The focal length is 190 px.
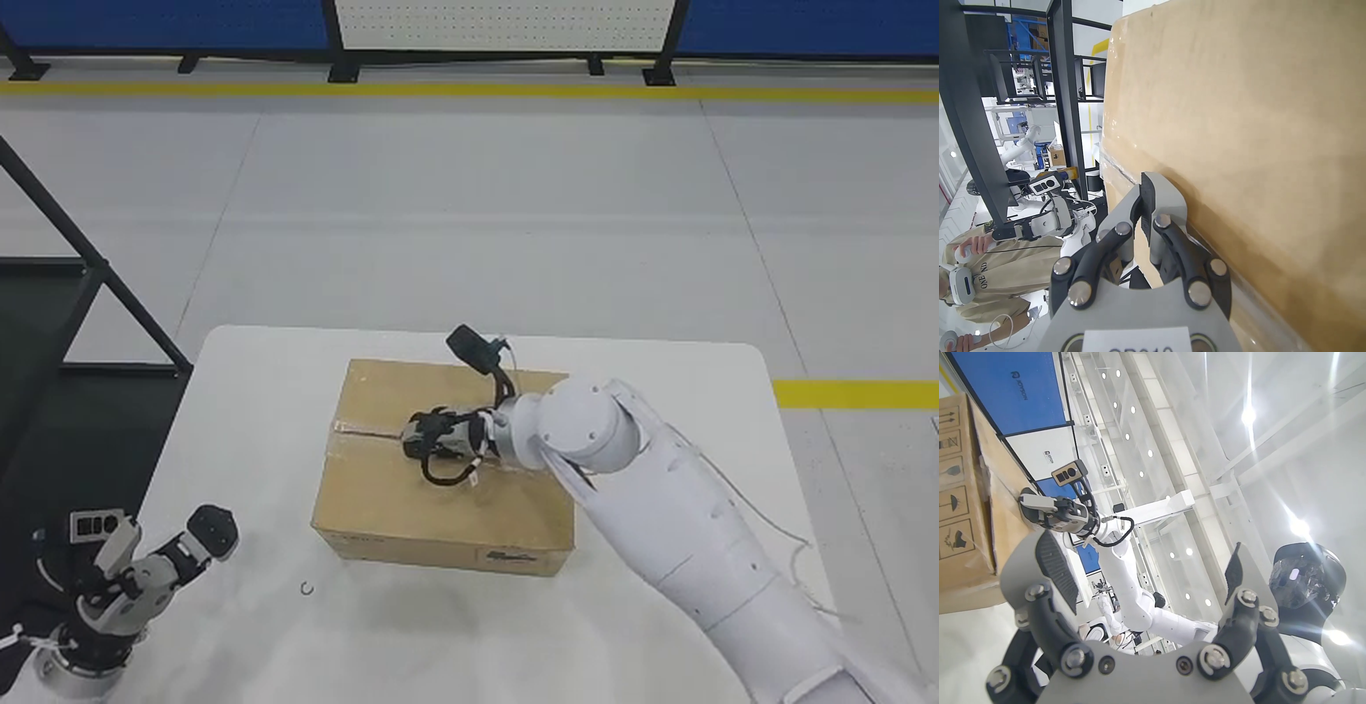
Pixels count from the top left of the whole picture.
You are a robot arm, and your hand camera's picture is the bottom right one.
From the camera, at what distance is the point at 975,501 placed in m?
0.176

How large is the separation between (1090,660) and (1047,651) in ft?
0.055

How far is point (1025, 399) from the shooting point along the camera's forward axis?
221.8 centimetres

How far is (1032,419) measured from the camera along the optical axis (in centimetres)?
250.8

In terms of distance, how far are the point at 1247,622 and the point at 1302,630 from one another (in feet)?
1.769

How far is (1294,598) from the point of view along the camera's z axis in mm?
465

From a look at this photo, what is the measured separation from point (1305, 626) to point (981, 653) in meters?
0.709

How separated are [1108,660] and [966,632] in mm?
409

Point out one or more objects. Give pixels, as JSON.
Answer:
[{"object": "box", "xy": [940, 494]}]

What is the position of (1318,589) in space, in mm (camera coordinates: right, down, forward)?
(419, 155, 452)

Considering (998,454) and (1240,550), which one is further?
(998,454)

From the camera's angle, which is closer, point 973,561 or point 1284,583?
point 973,561

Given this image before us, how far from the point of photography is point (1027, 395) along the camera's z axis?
2.184 meters

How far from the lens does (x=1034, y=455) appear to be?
315.2cm

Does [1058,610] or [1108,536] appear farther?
[1108,536]

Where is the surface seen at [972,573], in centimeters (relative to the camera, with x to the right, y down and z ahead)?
(-16.7, 4.2, 15.7)

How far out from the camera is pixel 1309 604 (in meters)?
0.446

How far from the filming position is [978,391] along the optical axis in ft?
6.306
